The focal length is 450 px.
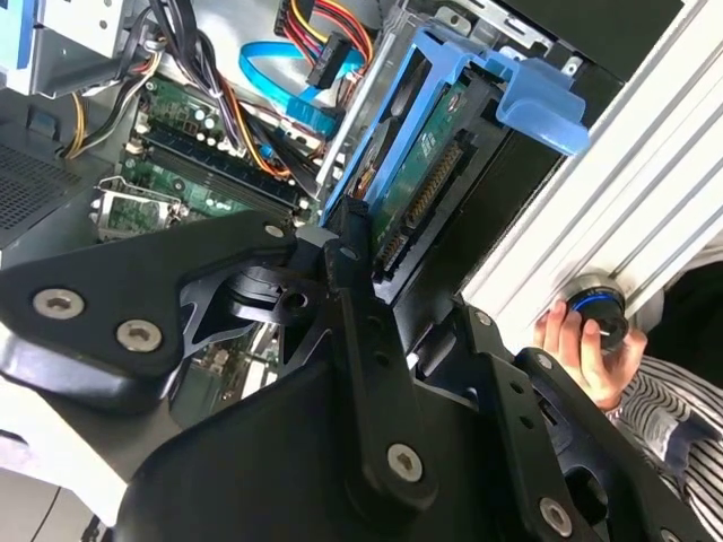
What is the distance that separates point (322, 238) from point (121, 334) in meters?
0.07

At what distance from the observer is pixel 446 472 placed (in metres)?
0.07

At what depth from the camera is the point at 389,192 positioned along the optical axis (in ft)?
0.47

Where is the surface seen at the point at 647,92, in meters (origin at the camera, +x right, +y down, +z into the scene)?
(0.242, -0.149, 0.371)

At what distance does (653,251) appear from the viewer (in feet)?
1.49

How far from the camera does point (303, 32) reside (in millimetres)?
200

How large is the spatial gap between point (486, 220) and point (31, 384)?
0.10 metres

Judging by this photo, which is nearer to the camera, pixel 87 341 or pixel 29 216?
pixel 87 341

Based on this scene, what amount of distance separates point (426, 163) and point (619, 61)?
142 mm

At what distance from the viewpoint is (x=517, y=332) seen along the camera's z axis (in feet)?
1.67

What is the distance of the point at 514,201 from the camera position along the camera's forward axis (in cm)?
11.4

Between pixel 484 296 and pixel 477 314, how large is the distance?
36.9 centimetres

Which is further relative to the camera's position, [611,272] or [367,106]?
[611,272]

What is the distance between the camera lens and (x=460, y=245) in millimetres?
121

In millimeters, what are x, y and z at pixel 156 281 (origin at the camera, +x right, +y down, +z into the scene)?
(-35, 2, 78)

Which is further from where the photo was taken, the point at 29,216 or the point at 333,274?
the point at 29,216

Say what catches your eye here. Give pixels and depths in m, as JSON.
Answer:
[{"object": "disk", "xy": [435, 158], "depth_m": 0.116}]

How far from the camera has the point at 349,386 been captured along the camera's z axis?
0.07 metres
